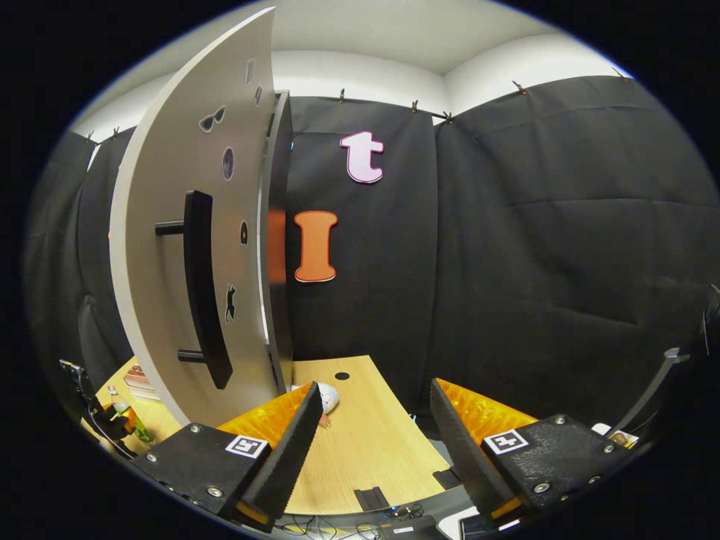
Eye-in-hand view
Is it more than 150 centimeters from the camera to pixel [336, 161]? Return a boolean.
false
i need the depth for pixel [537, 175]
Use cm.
60 centimeters
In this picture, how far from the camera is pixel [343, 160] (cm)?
96 centimeters
